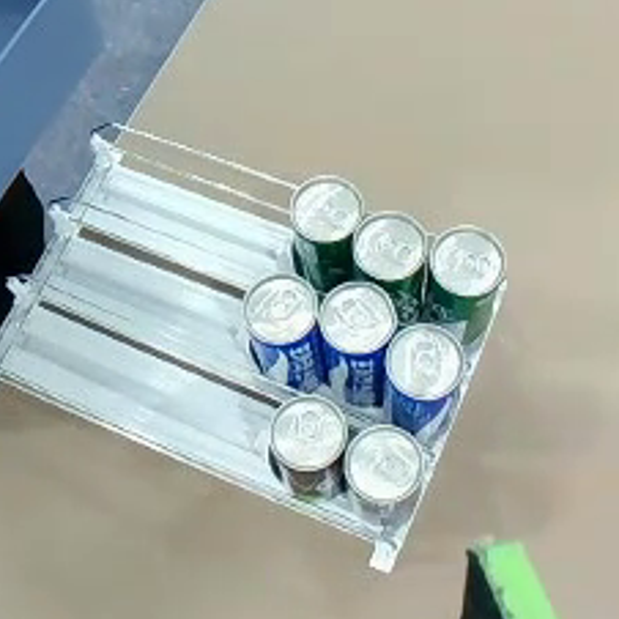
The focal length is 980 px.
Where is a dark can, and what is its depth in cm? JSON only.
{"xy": [305, 445], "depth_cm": 63.5}
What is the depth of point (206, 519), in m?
0.749
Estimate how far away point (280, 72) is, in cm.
90.3
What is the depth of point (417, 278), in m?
0.673
